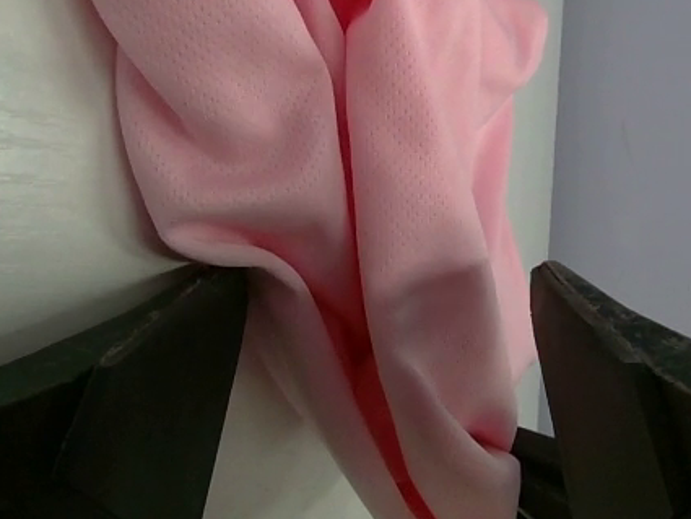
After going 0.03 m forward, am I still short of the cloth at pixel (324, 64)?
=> no
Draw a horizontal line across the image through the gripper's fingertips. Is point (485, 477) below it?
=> yes
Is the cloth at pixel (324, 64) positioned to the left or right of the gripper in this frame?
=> left
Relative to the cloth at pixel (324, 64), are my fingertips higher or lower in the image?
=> lower
